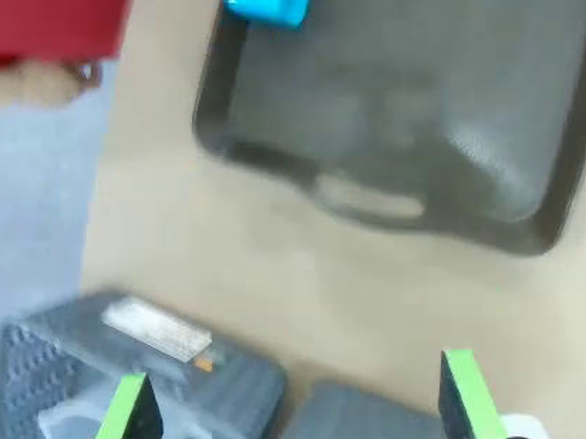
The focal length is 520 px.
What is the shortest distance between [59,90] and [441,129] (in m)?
0.467

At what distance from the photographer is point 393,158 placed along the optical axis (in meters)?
0.379

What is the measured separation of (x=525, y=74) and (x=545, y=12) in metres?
0.052

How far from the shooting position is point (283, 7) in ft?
1.100

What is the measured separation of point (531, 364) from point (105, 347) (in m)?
0.333

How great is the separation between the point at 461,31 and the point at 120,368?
340 mm

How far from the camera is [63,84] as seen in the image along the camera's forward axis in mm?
587

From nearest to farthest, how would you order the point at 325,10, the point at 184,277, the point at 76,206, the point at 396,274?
the point at 325,10, the point at 396,274, the point at 184,277, the point at 76,206

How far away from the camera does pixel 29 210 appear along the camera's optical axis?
5.180 ft

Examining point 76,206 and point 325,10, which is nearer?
point 325,10

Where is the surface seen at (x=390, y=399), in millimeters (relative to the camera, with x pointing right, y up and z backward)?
(84, -152, -415)

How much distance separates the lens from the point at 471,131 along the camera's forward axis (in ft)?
1.184

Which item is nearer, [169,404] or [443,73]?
[169,404]

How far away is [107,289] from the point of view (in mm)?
453

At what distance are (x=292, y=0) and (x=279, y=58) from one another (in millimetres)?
52

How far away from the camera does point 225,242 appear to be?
16.81 inches

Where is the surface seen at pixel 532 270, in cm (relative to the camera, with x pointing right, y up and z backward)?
(18.6, -3.8, -37.0)

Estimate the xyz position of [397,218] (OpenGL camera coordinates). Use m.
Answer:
(0.073, 0.001, -0.357)

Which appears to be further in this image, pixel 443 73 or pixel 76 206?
pixel 76 206

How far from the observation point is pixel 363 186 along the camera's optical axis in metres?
0.388

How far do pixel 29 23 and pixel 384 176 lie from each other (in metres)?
0.370

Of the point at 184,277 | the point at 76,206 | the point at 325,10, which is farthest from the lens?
the point at 76,206

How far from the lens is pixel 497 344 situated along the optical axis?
0.386m
